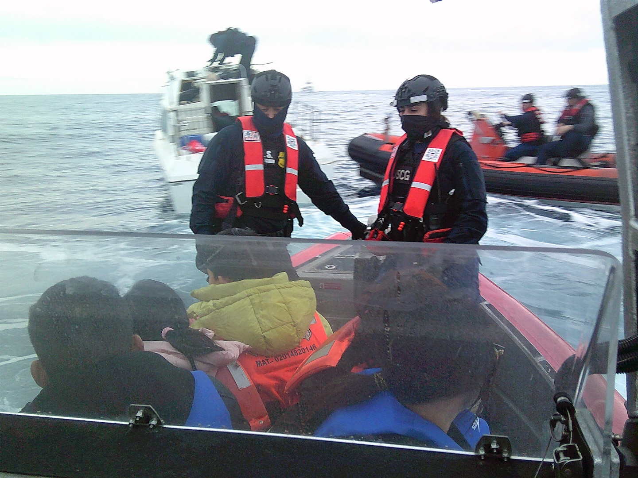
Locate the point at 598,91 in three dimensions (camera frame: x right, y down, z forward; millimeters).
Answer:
(21325, -11246, 37250)

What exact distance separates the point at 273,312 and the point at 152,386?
9.2 inches

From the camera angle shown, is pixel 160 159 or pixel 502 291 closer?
pixel 502 291

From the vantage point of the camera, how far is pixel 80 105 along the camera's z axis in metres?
37.1

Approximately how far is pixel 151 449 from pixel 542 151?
268 inches

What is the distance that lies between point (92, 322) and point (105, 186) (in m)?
10.8

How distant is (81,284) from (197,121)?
704 cm

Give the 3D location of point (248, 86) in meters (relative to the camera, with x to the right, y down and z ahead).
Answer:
(-1.13, -2.45, 7.84)

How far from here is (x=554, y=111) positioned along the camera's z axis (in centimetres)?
2036

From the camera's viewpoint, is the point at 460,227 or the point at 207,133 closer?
the point at 460,227

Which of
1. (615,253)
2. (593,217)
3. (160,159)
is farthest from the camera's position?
(160,159)

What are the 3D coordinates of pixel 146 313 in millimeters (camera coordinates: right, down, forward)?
(-295, 127, 835)

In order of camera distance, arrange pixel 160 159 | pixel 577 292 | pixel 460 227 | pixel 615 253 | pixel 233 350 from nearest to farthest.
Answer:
pixel 577 292
pixel 233 350
pixel 460 227
pixel 615 253
pixel 160 159

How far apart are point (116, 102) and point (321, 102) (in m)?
19.4

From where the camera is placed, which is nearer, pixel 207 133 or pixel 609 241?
pixel 609 241

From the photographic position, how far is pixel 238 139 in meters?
2.01

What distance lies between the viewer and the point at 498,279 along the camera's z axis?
75cm

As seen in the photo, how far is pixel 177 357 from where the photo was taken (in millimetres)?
836

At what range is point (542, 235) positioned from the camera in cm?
583

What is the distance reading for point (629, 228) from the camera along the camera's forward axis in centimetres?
97

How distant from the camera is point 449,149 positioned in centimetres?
180

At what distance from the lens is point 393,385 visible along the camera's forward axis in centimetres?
78

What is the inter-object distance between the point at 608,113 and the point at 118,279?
71.1 feet
